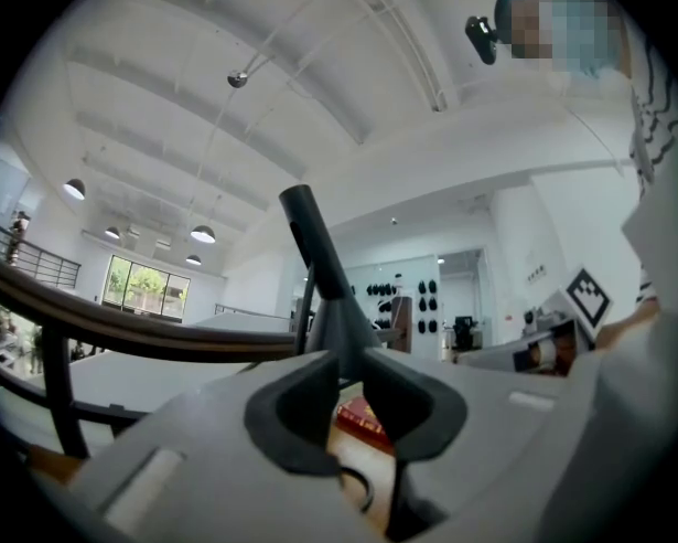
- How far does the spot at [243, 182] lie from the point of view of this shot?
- about 332 centimetres
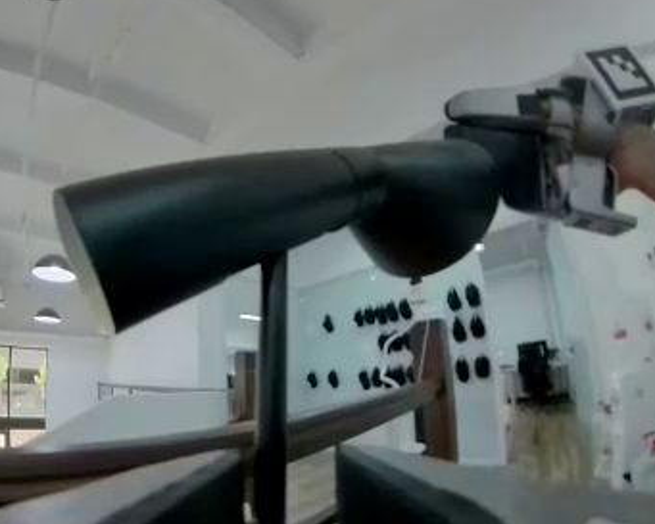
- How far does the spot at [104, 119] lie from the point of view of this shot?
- about 250 centimetres
